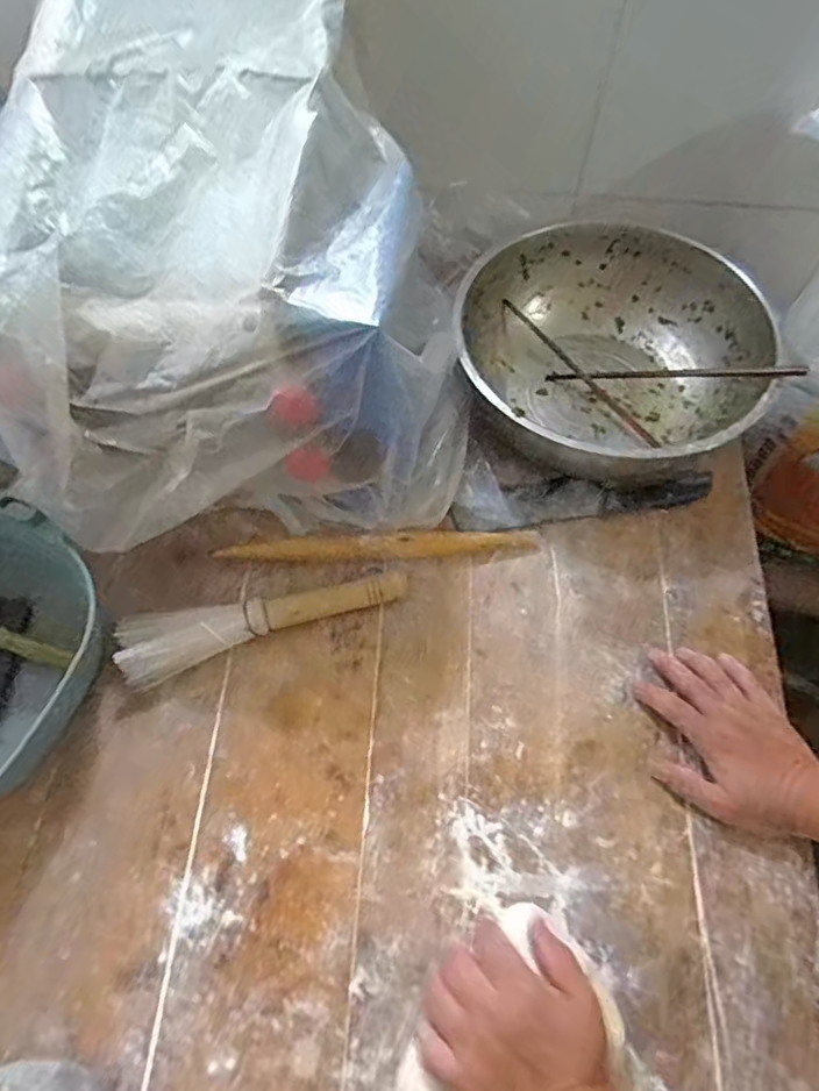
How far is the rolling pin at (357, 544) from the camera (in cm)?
62.0
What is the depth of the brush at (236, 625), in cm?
57.4
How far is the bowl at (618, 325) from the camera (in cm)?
66.3
